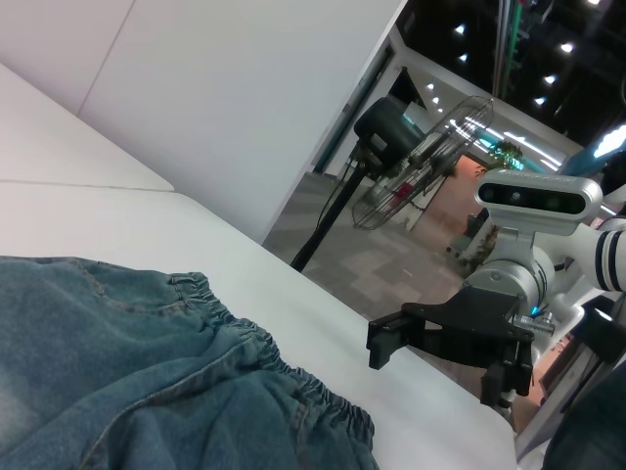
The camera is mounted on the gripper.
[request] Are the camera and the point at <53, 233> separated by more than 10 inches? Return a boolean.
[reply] true
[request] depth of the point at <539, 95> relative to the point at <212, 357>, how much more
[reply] 215.2 inches
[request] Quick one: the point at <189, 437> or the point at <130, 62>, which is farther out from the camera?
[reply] the point at <130, 62>
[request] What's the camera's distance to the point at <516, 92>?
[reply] 233.7 inches
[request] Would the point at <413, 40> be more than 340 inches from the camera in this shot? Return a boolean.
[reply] false
